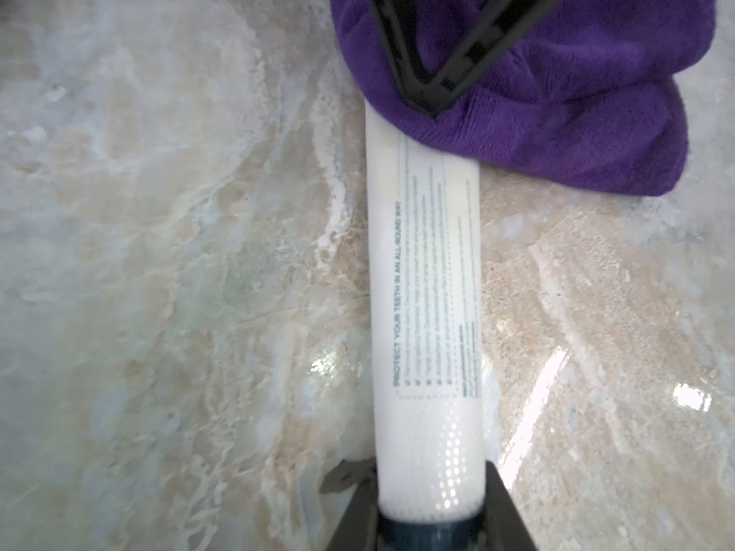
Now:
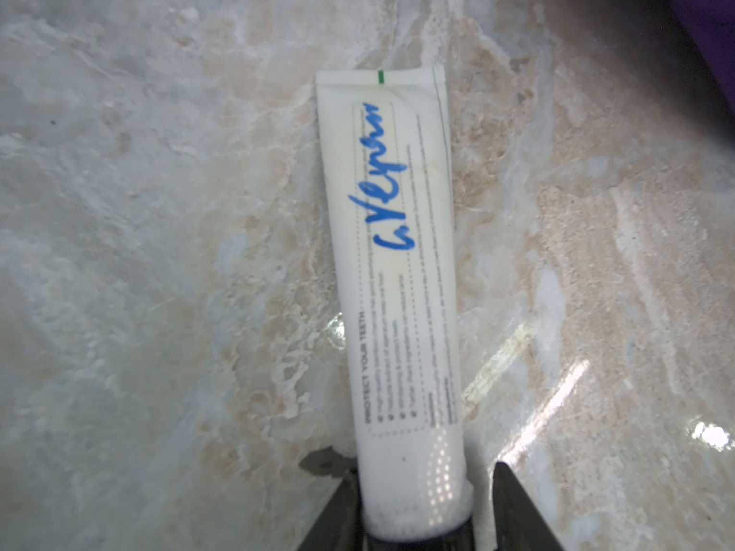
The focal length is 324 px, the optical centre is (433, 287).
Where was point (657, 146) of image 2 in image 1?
[570, 193]
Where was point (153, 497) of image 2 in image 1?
out of view
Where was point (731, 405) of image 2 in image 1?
[678, 450]
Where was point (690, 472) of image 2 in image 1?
[648, 535]
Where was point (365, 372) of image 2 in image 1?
moved
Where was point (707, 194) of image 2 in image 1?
[625, 233]
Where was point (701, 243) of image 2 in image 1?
[626, 286]
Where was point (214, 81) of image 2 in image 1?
[71, 209]
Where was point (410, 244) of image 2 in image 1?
moved
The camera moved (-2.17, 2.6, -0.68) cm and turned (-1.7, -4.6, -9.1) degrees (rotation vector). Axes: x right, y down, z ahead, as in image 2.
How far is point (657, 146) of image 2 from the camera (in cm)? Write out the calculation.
Match in image 1: (570, 193)
Lens distortion: small, but non-square pixels can throw off triangulation
Depth by eye ≈ 14.0 cm
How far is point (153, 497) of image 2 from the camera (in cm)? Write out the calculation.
Match in image 1: out of view, so can't triangulate
Depth by eye ≈ 9.0 cm
